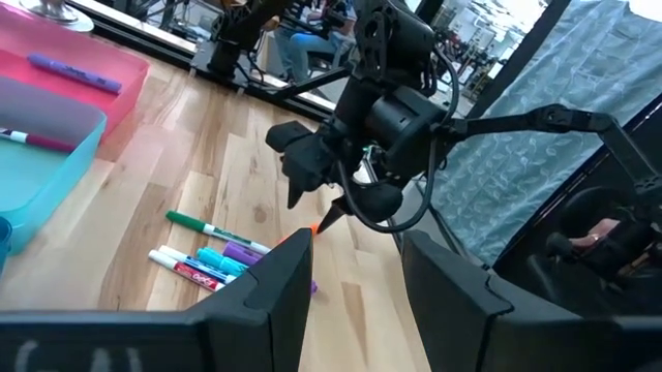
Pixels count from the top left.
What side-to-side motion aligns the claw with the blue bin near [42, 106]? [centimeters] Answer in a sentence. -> The lateral shift required before the jaws line up with the blue bin near [42, 106] is 34.1 cm to the left.
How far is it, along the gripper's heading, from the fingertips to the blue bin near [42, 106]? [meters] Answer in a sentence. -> Depth-wise, along the approach, the blue bin near [42, 106] lies in front of the fingers by 0.289 m.
